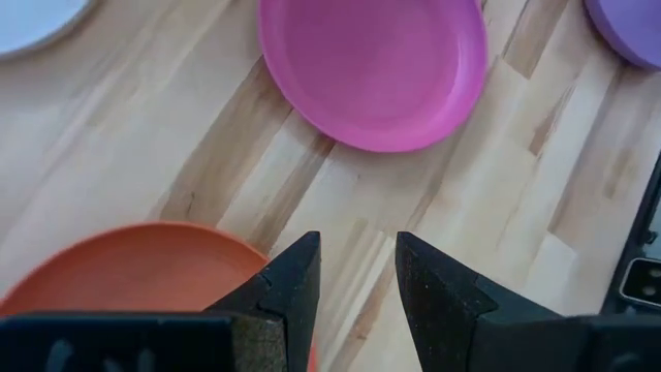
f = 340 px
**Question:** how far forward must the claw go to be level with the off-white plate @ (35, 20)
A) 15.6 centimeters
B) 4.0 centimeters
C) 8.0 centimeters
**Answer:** A

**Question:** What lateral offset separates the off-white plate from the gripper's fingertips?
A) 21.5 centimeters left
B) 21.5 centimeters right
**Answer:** A

